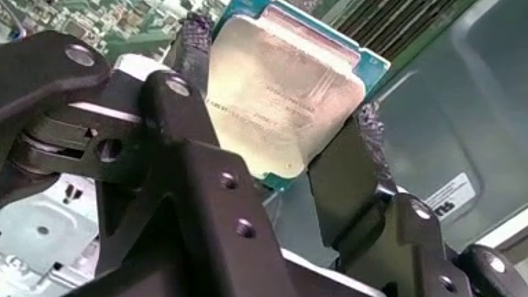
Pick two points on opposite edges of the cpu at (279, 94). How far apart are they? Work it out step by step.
Physical span ≈ 4.2 cm
Opposite edges: (209, 51), (338, 130)
Apparent span = √((338 − 209)² + (130 − 51)²) = 151 px
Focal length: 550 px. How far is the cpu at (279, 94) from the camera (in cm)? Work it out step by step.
Distance from the camera = focal length × physical span / apparent span = 550 × 4.2 / 151 = 15.3 cm
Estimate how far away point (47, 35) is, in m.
0.10
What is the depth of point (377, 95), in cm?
32.8
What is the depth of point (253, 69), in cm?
14.0
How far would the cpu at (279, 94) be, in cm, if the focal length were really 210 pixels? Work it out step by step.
Distance from the camera = focal length × physical span / apparent span = 210 × 4.2 / 151 = 5.8 cm
